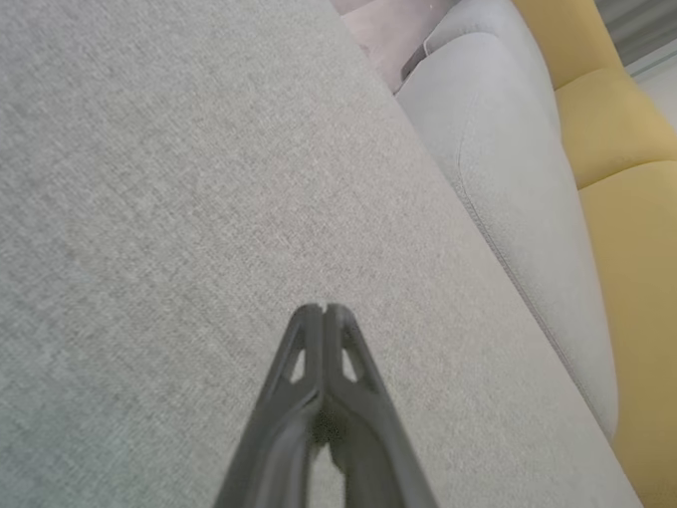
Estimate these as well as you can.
(1) Out of pixel 419,16 and pixel 543,91, which is closer in?
[A] pixel 543,91 [B] pixel 419,16
Solution: [A]
(2) Can you tell how far pixel 69,170 is from the camera?
[A] 62 mm [B] 92 mm [C] 137 mm [D] 42 mm
Solution: [C]
(3) What's the 3D distance pixel 498,488 to pixel 419,16?
[A] 2447 mm [B] 4475 mm
Solution: [A]
(4) In three-dimensional space, how far apart are pixel 182,58 and pixel 671,350?
[A] 1674 mm [B] 4443 mm [C] 2728 mm [D] 1028 mm
Solution: [D]
(5) What is the distance between the camera and pixel 498,488?
[A] 177 mm [B] 251 mm
Solution: [B]
(6) camera-to-pixel 671,350 minus camera-to-pixel 61,88?
[A] 767 mm [B] 1094 mm
Solution: [A]
(7) If I'm looking through this camera, how far away is pixel 182,58?
[A] 88 mm [B] 193 mm
Solution: [B]
